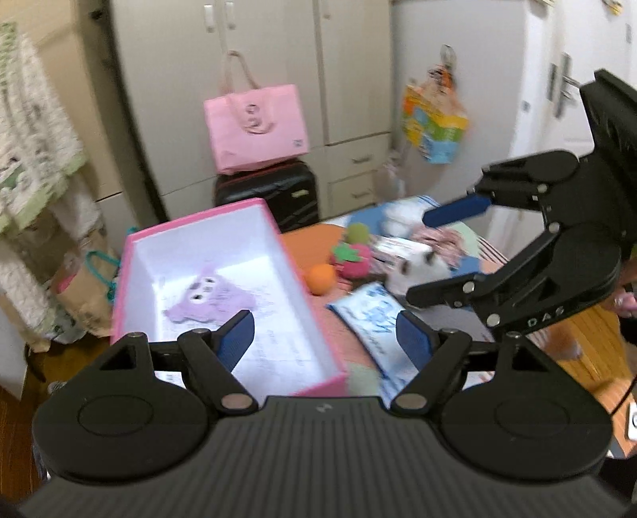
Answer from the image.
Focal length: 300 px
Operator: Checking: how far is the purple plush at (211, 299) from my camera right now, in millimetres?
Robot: 364 millimetres
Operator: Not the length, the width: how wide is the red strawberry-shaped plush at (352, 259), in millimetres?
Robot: 60 millimetres
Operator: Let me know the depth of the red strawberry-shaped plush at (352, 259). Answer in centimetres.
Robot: 41.0 centimetres
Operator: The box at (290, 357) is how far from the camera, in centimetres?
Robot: 33.5 centimetres
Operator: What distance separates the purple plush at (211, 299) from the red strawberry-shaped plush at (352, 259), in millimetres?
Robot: 199 millimetres
